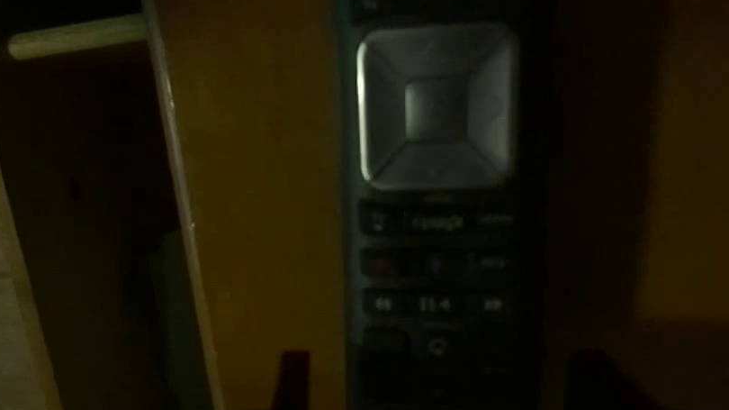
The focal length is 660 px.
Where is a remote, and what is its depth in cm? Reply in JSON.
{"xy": [444, 232], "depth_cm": 13.7}
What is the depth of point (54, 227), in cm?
35.7
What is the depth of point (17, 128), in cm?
33.0
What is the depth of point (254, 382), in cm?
20.2
